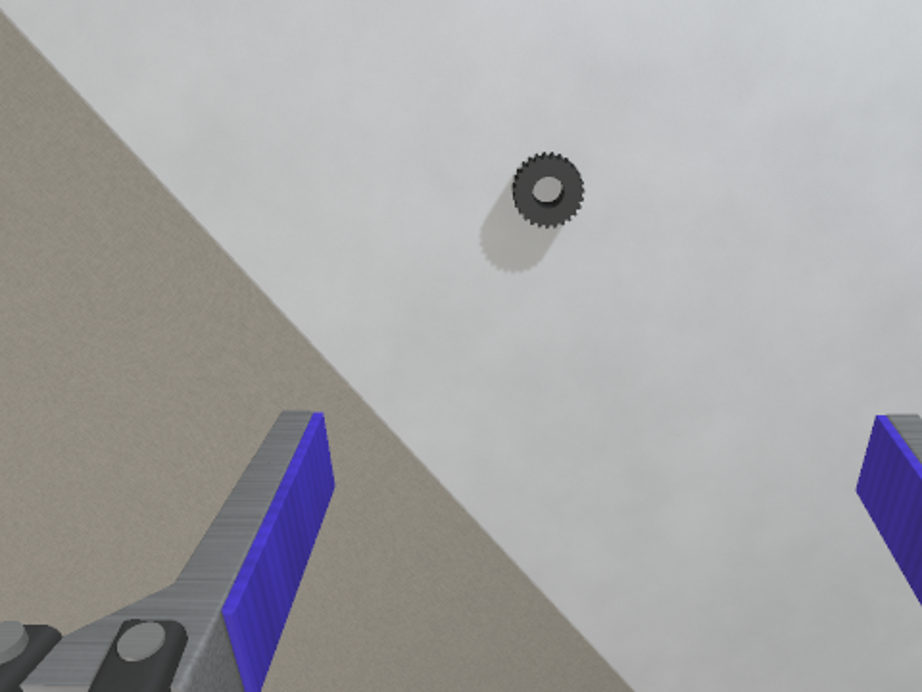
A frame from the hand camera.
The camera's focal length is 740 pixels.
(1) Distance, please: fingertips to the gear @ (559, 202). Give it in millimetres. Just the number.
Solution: 208
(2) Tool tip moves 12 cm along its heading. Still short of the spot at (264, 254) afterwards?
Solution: yes
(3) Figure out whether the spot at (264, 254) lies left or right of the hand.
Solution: left
